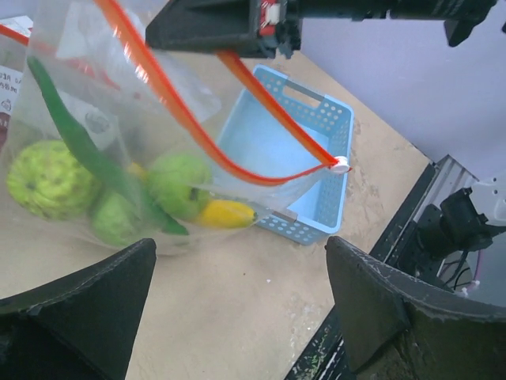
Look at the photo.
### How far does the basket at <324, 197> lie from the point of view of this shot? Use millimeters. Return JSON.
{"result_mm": 527}

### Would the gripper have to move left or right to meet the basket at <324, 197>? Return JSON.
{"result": "right"}

